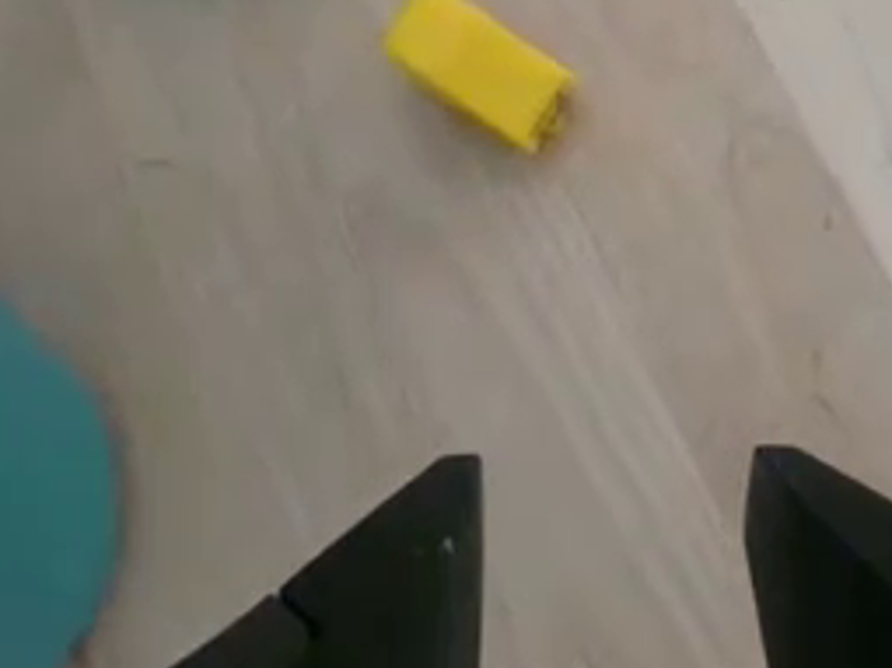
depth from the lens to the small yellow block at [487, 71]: 8.8 inches
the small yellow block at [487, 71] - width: 0.7 inches
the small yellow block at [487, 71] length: 1.5 inches
